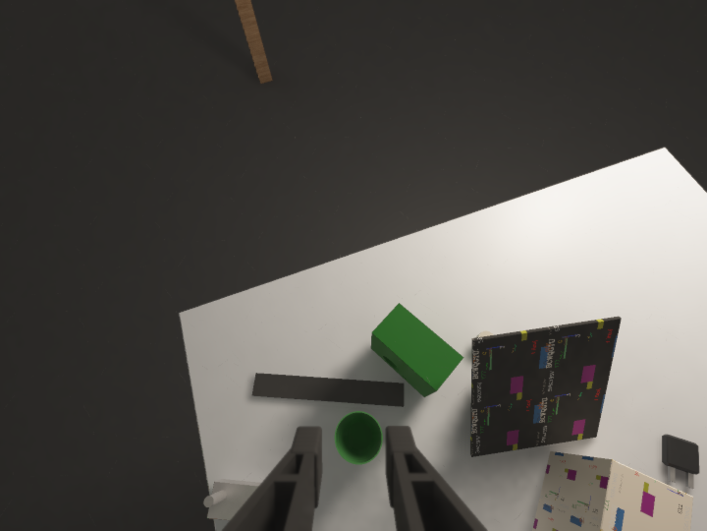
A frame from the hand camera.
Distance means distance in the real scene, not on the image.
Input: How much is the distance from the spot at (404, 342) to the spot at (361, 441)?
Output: 16.2 centimetres.
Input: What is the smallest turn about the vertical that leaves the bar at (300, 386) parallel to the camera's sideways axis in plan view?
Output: 4°.
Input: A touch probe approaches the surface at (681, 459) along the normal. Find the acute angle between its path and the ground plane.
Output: 90°.
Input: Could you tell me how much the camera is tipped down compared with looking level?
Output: 66°.
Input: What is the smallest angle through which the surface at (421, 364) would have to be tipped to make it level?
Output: 0°.
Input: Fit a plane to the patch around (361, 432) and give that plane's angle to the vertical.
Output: 90°.
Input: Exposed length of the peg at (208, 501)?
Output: 4.3 centimetres.
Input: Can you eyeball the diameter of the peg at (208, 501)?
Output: 1.2 centimetres.
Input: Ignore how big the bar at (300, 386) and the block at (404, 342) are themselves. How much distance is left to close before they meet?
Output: 0.5 centimetres.
